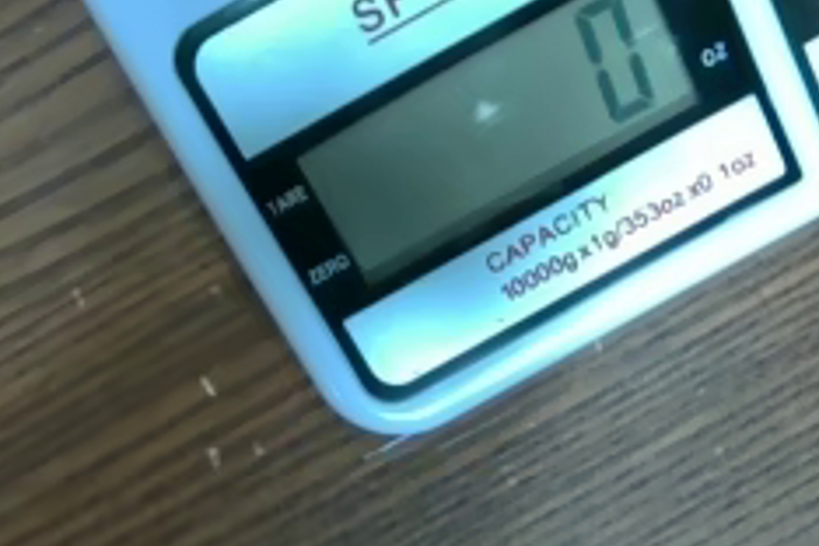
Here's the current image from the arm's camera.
The real-world width of the display at (x=554, y=96) is close to 1.9 centimetres.
The true length of the display at (x=554, y=96), not its pixel size, is 5.1 centimetres.
